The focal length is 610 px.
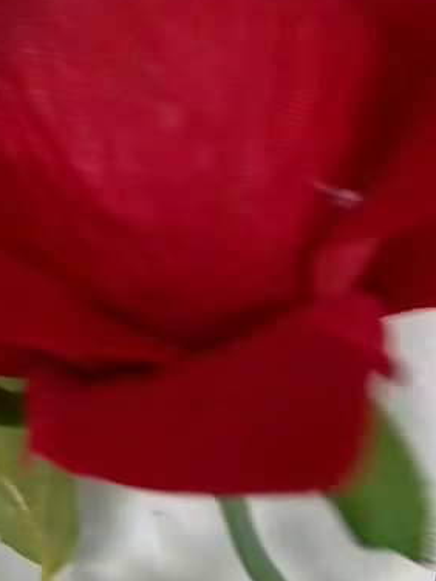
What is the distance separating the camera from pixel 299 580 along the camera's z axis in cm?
12.6

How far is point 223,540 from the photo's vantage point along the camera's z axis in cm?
12.5

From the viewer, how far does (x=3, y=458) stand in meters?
0.110

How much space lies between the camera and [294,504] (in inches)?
4.86

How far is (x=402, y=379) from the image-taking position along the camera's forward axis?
0.119 m

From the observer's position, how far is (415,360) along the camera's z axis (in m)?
0.118

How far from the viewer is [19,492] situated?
0.367ft

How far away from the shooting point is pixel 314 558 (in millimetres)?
125
